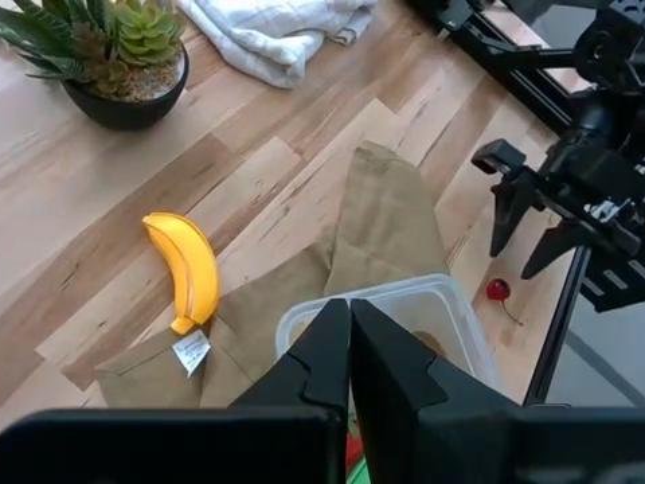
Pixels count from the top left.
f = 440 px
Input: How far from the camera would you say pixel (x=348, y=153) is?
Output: About 47.3 centimeters.
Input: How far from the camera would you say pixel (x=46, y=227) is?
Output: About 32.4 centimeters.
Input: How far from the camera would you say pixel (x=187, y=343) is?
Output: About 33.0 centimeters.
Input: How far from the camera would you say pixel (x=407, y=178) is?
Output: About 48.7 centimeters.
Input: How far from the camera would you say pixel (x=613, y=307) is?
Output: About 78.7 centimeters.
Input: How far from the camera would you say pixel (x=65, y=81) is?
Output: About 31.4 centimeters.
